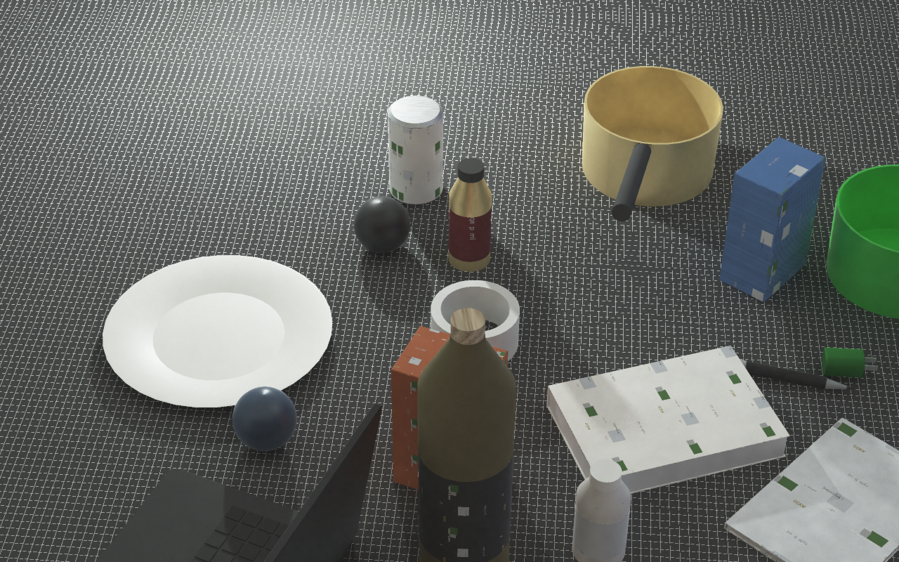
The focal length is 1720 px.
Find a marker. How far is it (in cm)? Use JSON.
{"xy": [792, 376], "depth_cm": 186.0}
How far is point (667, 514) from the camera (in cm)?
172.2
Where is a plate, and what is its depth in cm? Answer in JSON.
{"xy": [216, 330], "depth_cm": 192.2}
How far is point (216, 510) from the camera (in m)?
1.71
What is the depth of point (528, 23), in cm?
242.8
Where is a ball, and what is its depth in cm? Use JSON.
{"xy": [264, 419], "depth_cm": 174.1}
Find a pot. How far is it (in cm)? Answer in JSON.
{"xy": [650, 119], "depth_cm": 221.8}
